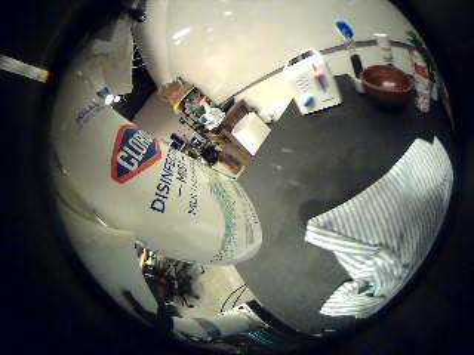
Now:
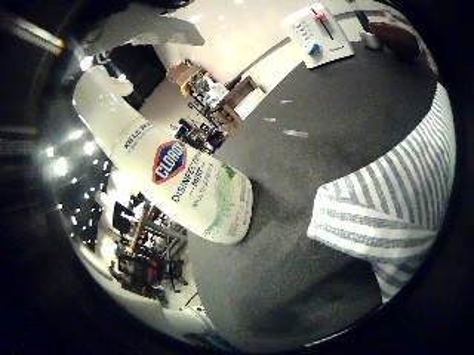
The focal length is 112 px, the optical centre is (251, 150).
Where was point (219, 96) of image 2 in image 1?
[217, 120]
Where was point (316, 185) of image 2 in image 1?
[308, 218]
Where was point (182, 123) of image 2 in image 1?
[174, 138]
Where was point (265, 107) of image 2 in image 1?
[269, 150]
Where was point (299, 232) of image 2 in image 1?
[302, 239]
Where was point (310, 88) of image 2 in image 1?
[304, 140]
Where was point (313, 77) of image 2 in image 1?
[306, 124]
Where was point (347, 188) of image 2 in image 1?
[321, 220]
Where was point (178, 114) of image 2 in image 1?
[168, 128]
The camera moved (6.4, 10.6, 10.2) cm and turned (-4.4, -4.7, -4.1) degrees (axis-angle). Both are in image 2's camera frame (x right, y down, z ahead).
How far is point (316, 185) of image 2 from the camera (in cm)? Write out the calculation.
Same point in image 1: (308, 218)
Lens distortion: too large to triangulate
Depth by eye ≈ 10.2 cm
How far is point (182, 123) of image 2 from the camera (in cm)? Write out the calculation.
Same point in image 1: (174, 138)
Lens distortion: too large to triangulate
Depth by eye ≈ 444.7 cm
